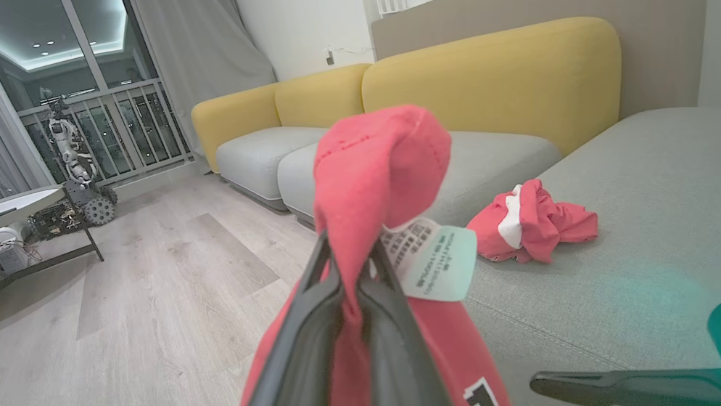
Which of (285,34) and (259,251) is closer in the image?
(259,251)

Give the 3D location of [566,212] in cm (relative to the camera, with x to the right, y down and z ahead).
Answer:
(31.7, 1.4, 54.4)

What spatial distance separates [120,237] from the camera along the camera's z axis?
2.265 metres

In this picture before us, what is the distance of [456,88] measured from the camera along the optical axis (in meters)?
1.439

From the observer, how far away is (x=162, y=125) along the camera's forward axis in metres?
3.528

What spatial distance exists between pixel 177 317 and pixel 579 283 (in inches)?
51.40

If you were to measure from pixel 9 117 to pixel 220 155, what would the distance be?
1778 mm

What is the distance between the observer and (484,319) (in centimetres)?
53.7

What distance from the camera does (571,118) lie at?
44.34 inches

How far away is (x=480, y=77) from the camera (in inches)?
52.31

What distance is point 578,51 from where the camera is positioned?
3.467ft

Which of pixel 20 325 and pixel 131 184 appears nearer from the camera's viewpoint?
pixel 20 325

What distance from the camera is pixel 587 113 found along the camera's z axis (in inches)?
44.34

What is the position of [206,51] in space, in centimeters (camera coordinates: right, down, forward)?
(-147.3, -145.1, 330.1)

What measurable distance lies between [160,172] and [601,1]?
3.629 meters

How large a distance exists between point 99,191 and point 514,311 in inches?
128.90

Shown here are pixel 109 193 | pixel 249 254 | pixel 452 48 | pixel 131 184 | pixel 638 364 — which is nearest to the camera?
pixel 638 364
